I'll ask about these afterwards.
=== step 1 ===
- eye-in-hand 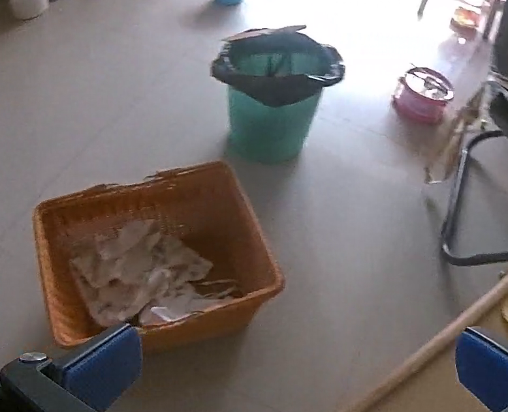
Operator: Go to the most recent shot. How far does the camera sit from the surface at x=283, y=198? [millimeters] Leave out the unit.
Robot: 1204
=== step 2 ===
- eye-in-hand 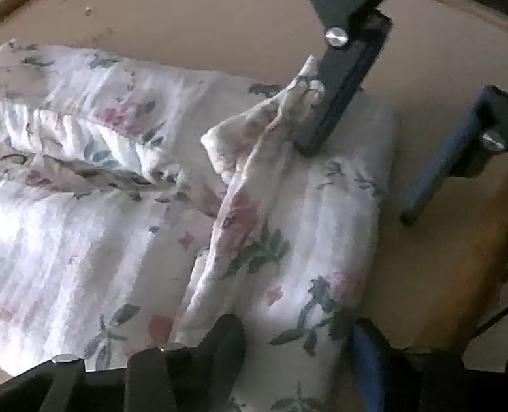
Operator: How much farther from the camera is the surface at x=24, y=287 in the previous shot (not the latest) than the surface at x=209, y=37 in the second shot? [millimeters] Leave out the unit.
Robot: 741
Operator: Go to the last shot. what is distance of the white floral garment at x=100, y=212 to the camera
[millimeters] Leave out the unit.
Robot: 172
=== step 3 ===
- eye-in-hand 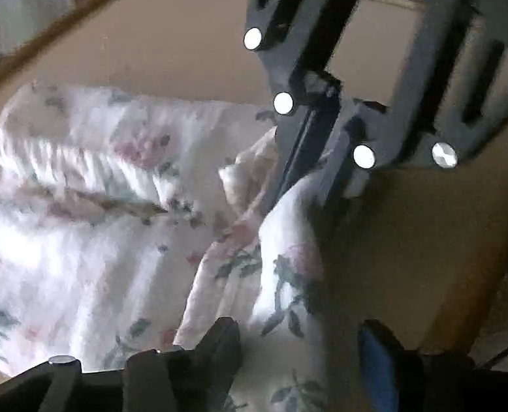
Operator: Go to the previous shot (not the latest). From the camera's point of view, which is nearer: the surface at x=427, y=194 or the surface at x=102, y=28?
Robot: surface at x=427, y=194
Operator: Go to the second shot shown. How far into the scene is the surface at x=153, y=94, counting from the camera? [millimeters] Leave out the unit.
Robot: 209
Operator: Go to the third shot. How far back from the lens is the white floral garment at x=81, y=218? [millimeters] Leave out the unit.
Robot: 188
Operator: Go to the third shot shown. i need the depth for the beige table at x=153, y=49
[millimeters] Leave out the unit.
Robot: 316
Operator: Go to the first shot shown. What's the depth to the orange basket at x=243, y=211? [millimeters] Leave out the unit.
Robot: 958
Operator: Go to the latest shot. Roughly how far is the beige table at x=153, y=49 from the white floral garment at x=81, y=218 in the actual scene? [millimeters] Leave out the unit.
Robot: 169
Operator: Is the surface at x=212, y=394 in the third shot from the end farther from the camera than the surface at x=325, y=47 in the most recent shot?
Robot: yes
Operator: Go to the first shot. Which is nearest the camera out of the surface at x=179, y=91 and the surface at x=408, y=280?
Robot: surface at x=408, y=280
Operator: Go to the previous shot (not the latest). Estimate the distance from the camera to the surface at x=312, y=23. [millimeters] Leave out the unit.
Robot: 277
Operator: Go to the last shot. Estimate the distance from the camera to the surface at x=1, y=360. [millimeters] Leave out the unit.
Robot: 164
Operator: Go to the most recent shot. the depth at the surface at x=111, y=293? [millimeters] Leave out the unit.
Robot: 165
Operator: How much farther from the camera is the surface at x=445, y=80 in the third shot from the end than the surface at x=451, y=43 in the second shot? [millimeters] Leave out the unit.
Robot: 1145
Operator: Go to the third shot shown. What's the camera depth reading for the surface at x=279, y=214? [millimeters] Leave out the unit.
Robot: 159
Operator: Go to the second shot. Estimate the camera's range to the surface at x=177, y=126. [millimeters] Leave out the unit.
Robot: 198
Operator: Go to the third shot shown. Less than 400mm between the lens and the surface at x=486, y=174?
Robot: yes
